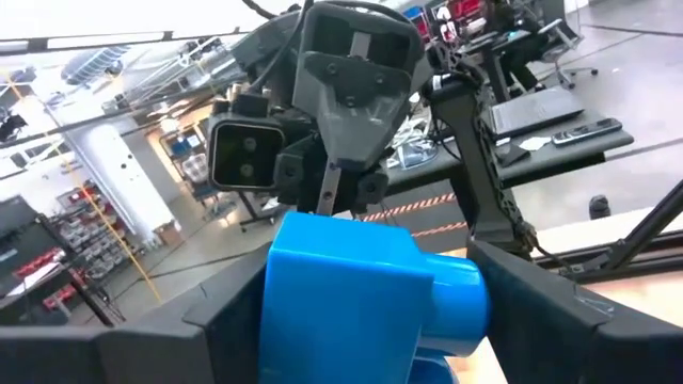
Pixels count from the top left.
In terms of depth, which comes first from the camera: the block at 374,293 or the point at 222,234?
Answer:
block at 374,293
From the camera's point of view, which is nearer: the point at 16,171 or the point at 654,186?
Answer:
point at 654,186
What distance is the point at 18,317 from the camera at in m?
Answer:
2.35
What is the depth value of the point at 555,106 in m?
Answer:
1.14
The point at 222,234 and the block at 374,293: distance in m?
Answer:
5.31
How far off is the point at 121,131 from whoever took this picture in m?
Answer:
5.20
